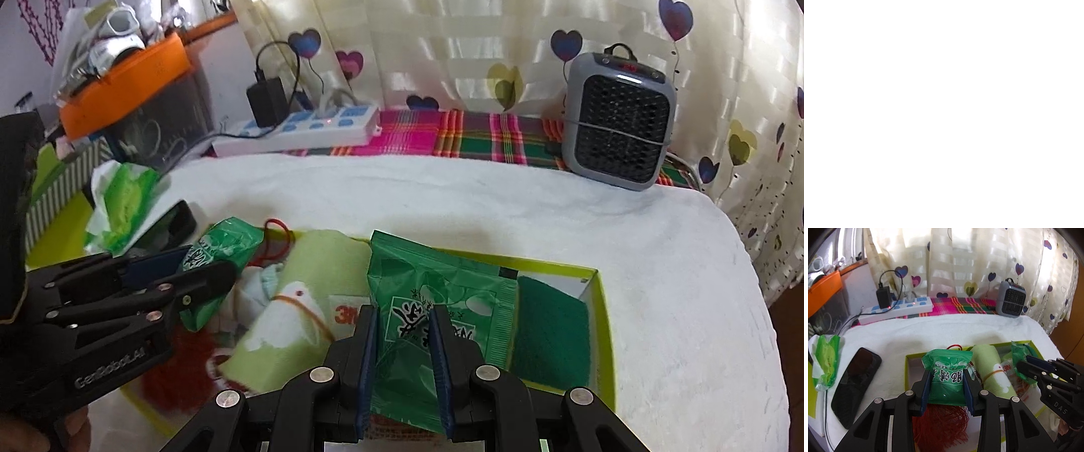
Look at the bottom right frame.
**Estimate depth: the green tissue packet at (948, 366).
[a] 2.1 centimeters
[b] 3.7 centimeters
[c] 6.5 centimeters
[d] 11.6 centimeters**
[d] 11.6 centimeters

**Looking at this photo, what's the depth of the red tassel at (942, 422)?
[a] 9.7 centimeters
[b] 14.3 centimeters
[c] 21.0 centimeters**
[a] 9.7 centimeters

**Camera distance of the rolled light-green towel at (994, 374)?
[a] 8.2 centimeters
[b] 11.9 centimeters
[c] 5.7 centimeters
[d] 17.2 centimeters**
[b] 11.9 centimeters

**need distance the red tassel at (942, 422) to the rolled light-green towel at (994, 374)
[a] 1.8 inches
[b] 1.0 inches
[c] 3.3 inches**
[c] 3.3 inches

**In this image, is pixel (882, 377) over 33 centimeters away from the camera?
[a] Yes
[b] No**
[b] No

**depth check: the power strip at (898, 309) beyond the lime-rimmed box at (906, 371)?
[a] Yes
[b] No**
[a] Yes

